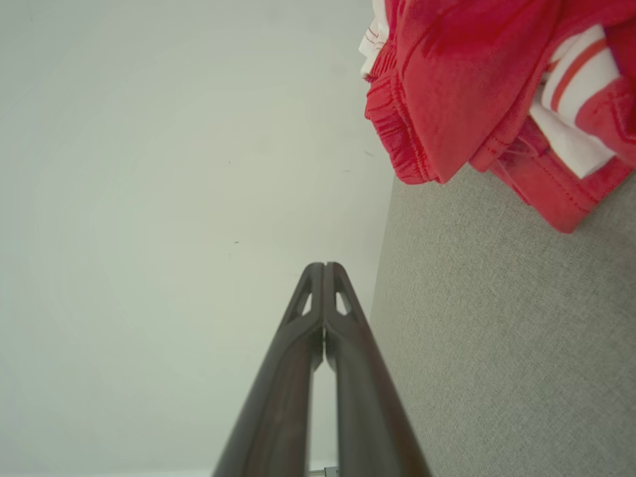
Query: Please tell me the depth of point [532, 459] as seen from the camera.
A. 7.5 cm B. 15.7 cm
Result: B
Query: What distance is there between point [499, 176] and point [559, 262]?
A. 31.3 cm B. 5.5 cm C. 17.5 cm D. 9.8 cm
Result: B
Query: What depth does the camera see point [392, 143] at?
A. 8.5 cm B. 16.1 cm
Result: B
Query: what depth is point [88, 49] at
A. 138.2 cm B. 80.6 cm C. 47.0 cm D. 27.4 cm
Result: C
Query: Now determine: point [559, 262] or point [126, 261], which is farther from the camera?
A. point [559, 262] B. point [126, 261]
Result: B
Query: Is the separation between point [499, 176] and the camera under 8 cm?
A. Yes B. No
Result: B
Query: Say the depth of point [616, 81].
A. 8.5 cm B. 15.6 cm
Result: A
